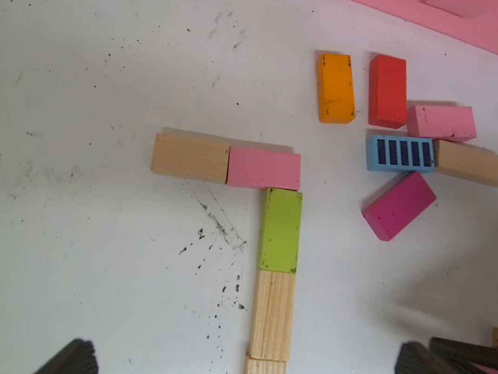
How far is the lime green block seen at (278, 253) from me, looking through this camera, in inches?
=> 9.4
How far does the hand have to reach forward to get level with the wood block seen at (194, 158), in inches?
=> 6.4
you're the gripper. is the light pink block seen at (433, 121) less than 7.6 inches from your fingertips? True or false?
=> false
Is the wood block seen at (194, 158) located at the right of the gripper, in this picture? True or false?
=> false
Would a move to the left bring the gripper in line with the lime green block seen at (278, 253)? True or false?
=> false
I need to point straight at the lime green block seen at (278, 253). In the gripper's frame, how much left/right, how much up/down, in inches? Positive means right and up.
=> 0.9, -2.7
